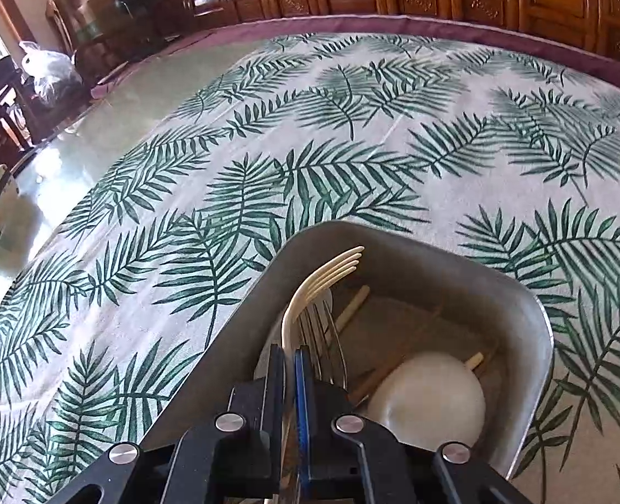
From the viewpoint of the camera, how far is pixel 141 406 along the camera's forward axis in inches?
6.70

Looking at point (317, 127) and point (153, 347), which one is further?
point (317, 127)

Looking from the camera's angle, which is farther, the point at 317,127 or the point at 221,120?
the point at 221,120

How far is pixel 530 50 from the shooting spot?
62.1 centimetres

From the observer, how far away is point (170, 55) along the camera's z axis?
68.7 cm

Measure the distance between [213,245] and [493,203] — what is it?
0.20 metres

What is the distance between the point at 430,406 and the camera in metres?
0.12

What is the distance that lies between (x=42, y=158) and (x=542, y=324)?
2.550ft

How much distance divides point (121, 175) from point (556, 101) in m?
0.51

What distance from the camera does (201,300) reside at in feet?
0.69

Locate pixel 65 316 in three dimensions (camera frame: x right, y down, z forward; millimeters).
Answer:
(-205, 51, 229)

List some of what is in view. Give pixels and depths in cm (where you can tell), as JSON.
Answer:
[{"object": "cream plastic fork", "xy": [323, 273], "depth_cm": 13.1}, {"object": "metal fork", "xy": [318, 337]}, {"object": "white spoon", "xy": [428, 406], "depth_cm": 12.0}, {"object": "metal tray", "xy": [519, 320], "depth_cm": 11.9}]

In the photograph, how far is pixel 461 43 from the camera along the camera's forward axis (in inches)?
15.81

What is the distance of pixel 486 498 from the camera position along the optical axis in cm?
5.1

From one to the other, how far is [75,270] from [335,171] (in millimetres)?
247

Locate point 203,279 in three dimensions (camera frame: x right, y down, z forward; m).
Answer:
(-0.071, 0.018, 0.221)

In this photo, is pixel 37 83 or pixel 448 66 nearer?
pixel 448 66

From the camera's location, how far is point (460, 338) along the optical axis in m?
0.16
